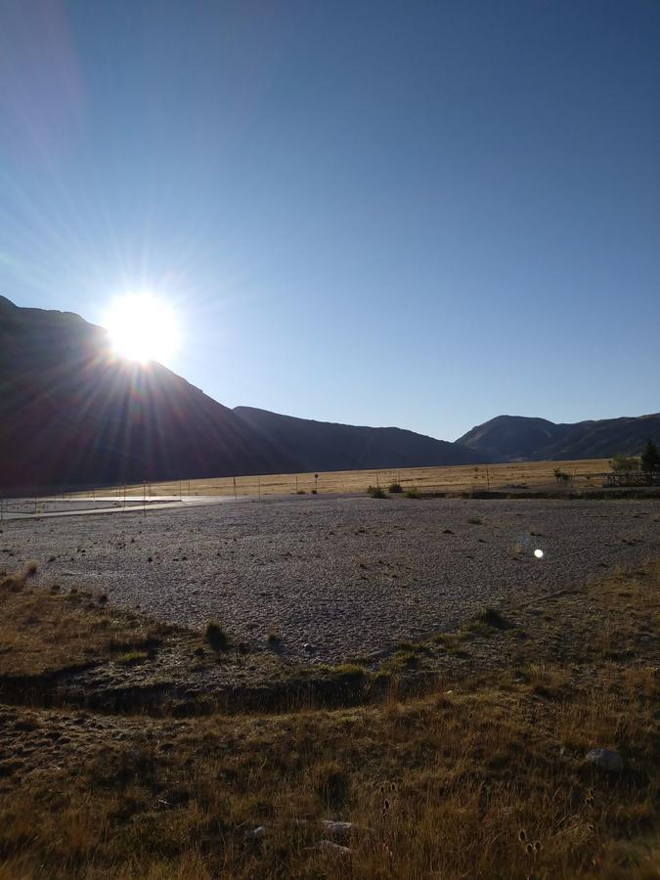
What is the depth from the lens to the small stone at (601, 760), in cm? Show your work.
Opposite edges: (586, 754), (623, 765)
Actual span parallel to the image plane ≈ 37.3 cm
Apparent span = √((623 − 586)² + (765 − 754)²) = 39 px
Focal length ≈ 570 px
Depth = focal length × actual span / apparent span = 570 × 37.3 / 39 = 545.2 cm
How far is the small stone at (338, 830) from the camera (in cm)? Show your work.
Opposite edges: (322, 825), (355, 828)
Actual span parallel to the image plane ≈ 26.7 cm
Apparent span = √((355 − 322)² + (828 − 825)²) = 33 px
Depth = focal length × actual span / apparent span = 570 × 26.7 / 33 = 461.2 cm
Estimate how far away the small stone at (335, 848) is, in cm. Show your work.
Opposite edges: (319, 843), (351, 852)
Actual span parallel to the image plane ≈ 24.7 cm
Apparent span = √((351 − 319)² + (852 − 843)²) = 33 px
Depth = focal length × actual span / apparent span = 570 × 24.7 / 33 = 426.6 cm
